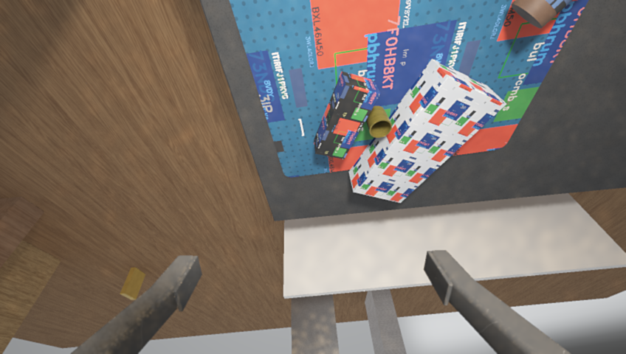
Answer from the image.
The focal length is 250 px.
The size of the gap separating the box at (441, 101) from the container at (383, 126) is 0.8 cm.
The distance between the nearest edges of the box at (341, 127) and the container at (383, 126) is 1.1 cm.
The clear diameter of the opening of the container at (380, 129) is 3.0 cm.
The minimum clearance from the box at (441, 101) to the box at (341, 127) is 4.6 cm.
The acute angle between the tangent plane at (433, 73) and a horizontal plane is 90°.
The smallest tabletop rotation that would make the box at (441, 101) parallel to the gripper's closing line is 67°.
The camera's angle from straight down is 48°.
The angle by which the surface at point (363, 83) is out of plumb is 0°.
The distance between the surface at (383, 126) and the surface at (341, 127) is 7.4 cm.
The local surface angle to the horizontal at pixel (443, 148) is 0°.
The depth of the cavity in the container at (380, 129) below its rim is 3.4 cm.
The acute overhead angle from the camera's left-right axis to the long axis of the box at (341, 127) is 72°.
